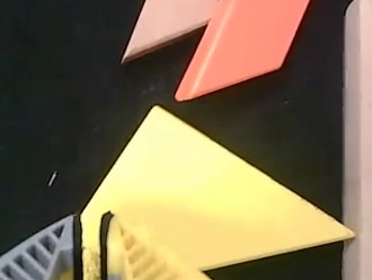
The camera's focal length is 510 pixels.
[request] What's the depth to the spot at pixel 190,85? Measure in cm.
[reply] 14.8 cm
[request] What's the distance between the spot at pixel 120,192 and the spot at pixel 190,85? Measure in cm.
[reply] 3.7 cm
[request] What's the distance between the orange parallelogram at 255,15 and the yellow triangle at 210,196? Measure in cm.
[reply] 5.6 cm
